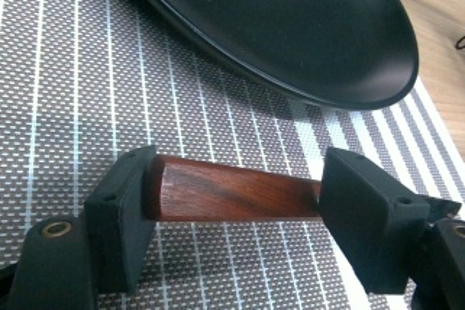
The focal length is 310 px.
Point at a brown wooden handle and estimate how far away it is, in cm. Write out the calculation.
Location: (197, 191)
Opposite edges: (231, 167), (231, 220)
Span in the image = 220 - 167 = 53 px
Actual span ~ 1.5 cm
Depth = focal length * actual span / span in the image = 310 * 1.5 / 53 = 8.8 cm
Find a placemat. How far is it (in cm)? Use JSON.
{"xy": [57, 80], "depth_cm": 11.2}
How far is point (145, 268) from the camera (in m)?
0.098
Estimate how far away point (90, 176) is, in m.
0.102
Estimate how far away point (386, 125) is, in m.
0.196
